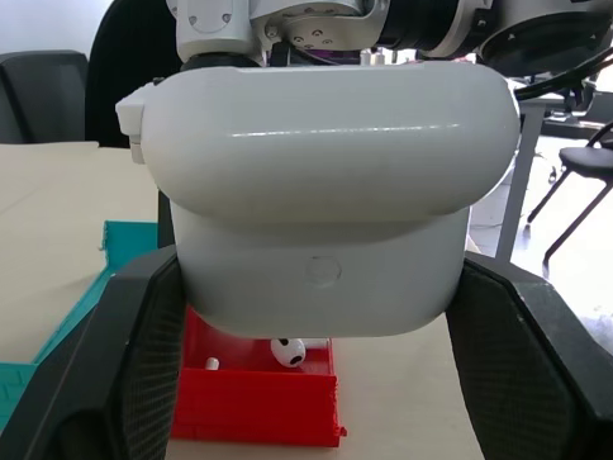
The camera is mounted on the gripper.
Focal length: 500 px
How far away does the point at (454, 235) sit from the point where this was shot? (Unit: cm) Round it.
8 cm, roughly.
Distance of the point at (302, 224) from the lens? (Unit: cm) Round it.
8 cm from the camera.
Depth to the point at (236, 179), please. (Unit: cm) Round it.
Somewhere near 7 cm.
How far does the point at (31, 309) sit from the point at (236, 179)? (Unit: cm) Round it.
That's roughly 31 cm.
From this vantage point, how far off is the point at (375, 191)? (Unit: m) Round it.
Depth: 0.07 m.
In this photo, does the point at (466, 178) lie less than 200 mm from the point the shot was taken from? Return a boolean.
true
